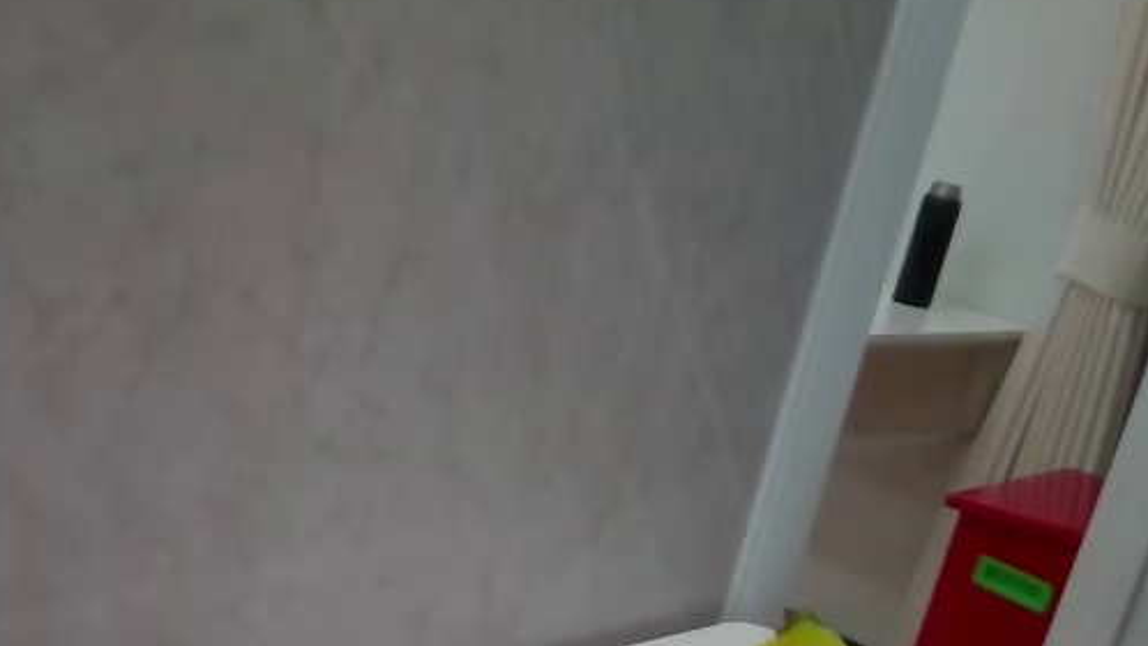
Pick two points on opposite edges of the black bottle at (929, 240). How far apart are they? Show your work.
Actual span ≈ 15.6 cm
Endpoints: (911, 305), (947, 183)
Span in pixels = sqrt((947 - 911)^2 + (305 - 183)^2) = 127 px
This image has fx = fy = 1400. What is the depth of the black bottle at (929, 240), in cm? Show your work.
Depth = focal length * actual span / span in pixels = 1400 * 15.6 / 127 = 172.0 cm
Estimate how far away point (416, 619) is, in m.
0.637
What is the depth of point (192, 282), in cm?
49.0
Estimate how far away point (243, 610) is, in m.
0.566
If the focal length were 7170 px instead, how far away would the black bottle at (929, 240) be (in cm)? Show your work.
Depth = focal length * actual span / span in pixels = 7170 * 15.6 / 127 = 880.7 cm
